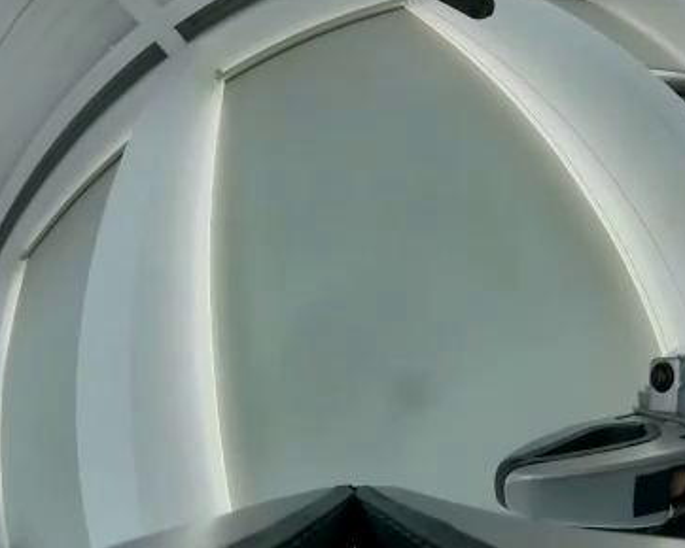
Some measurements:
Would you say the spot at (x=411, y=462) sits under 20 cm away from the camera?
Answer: no
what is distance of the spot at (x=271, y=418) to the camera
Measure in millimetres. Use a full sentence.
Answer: Along the camera's viewing axis, the spot at (x=271, y=418) is 421 mm out.
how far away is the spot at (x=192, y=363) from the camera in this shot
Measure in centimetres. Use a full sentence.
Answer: In camera coordinates, the spot at (x=192, y=363) has a depth of 47.4 cm.
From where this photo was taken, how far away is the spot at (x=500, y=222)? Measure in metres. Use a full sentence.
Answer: From where the picture was taken, the spot at (x=500, y=222) is about 0.453 m away.
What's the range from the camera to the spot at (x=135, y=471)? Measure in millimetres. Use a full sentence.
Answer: From the lens, the spot at (x=135, y=471) is about 279 mm away.
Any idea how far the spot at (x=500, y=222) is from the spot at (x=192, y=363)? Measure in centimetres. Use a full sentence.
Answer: Measured point to point, the spot at (x=500, y=222) and the spot at (x=192, y=363) are 59.6 cm apart.
